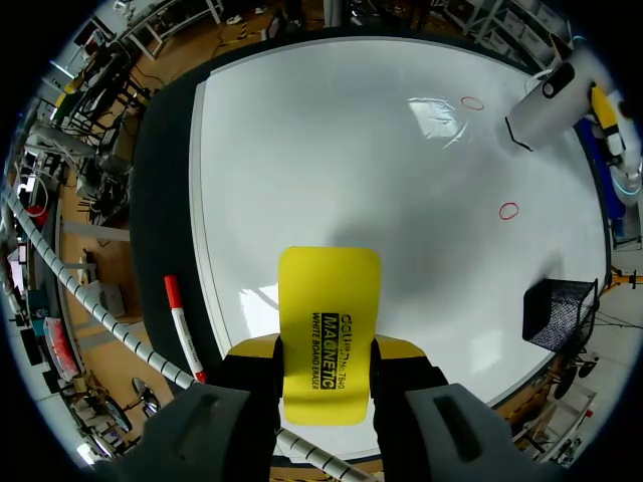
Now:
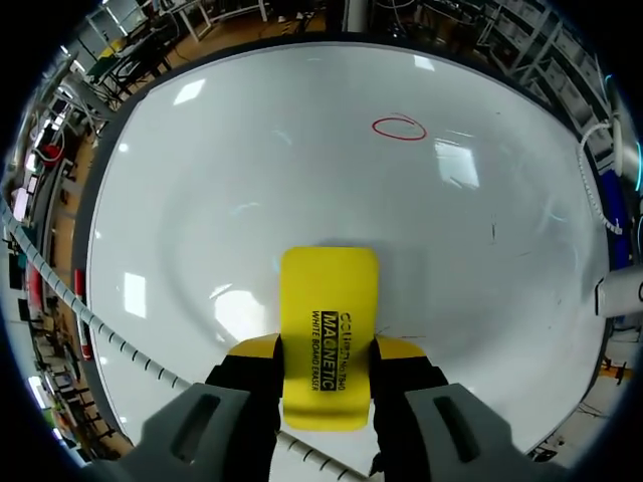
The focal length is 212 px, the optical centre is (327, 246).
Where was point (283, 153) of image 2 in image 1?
[430, 116]
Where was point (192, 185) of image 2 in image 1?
[375, 135]
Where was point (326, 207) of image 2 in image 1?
[465, 146]
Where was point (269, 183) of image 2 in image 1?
[434, 133]
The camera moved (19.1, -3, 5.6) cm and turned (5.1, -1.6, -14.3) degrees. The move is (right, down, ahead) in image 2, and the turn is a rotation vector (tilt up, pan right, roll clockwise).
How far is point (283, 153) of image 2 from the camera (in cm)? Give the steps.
Same point in image 1: (430, 116)
Lens distortion: too large to triangulate
Estimated depth ~ 14.4 cm
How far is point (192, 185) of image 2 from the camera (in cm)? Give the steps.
Same point in image 1: (375, 135)
Lens distortion: too large to triangulate
Estimated depth ~ 14.4 cm
